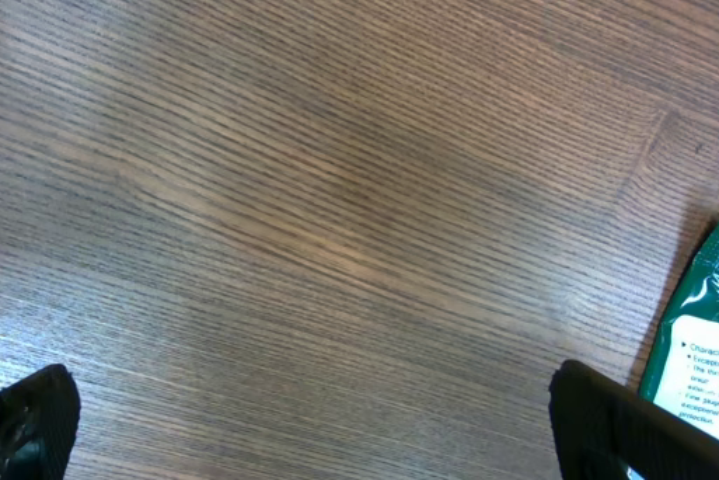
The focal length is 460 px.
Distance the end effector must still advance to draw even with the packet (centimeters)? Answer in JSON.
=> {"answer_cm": 6.6}
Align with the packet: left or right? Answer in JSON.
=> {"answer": "right"}
